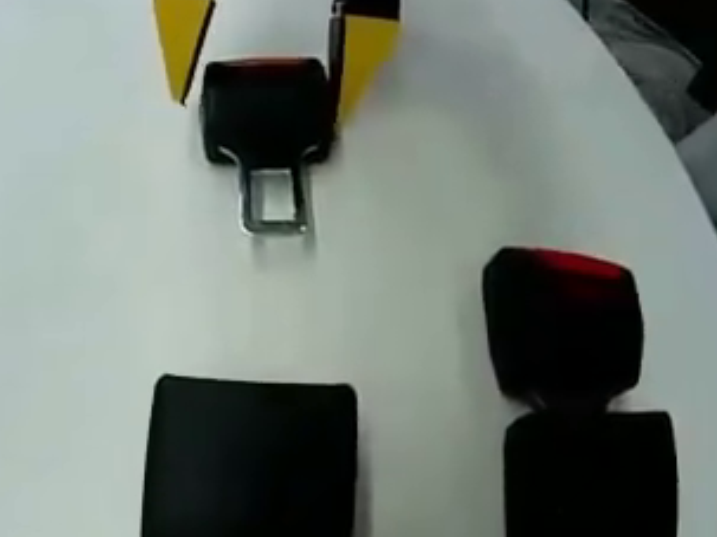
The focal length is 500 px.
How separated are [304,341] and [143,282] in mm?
58

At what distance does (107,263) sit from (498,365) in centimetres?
13.6

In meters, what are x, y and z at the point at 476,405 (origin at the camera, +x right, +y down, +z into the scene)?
(0.039, 0.042, 0.153)

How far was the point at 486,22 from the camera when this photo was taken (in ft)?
0.962

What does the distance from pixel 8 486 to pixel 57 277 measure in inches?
2.95

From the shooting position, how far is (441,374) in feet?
0.514

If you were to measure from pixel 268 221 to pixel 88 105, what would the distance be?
0.376ft

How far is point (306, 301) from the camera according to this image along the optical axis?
16.3 cm

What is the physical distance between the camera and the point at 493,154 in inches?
8.54

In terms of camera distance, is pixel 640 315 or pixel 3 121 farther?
pixel 3 121

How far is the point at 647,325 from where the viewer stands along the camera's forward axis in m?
0.185

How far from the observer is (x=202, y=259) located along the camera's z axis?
0.542ft

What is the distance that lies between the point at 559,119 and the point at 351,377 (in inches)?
7.29

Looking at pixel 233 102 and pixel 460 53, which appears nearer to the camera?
pixel 233 102

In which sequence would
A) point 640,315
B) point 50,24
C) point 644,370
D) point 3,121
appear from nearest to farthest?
point 640,315 < point 644,370 < point 3,121 < point 50,24

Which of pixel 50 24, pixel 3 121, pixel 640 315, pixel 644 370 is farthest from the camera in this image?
pixel 50 24

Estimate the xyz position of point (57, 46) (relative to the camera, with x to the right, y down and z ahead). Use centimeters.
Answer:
(-16.0, -13.9, 23.2)

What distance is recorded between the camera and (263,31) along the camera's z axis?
0.813 ft

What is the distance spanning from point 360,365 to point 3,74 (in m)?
0.250

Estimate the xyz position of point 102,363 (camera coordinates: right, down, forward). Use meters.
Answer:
(-0.080, 0.028, 0.140)

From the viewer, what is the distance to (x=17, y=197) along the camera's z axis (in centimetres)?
17.0

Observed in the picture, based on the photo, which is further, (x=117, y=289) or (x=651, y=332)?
(x=651, y=332)

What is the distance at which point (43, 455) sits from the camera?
0.121 meters
